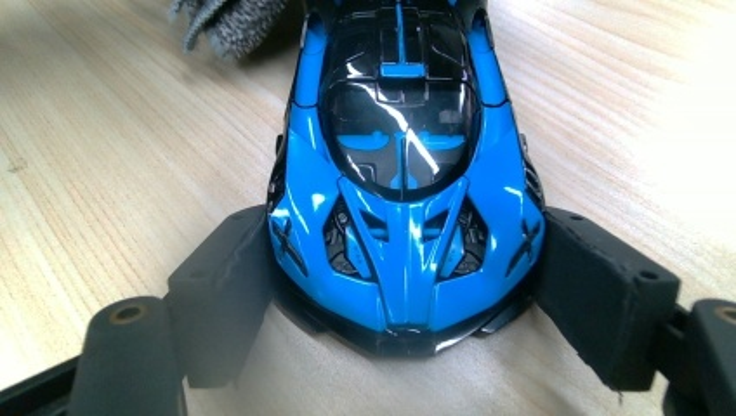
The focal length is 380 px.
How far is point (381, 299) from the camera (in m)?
0.08
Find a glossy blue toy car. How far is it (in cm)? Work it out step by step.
Position in the image: (407, 201)
Edges: (271, 177), (535, 177)
Size in pixels = 535 − 271 = 264 px
True size ≈ 6.4 cm
Distance from the camera = focal length × true size / size in pixels = 380 × 6.4 / 264 = 9.2 cm
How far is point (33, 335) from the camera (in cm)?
9.8
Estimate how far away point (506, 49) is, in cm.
15.4
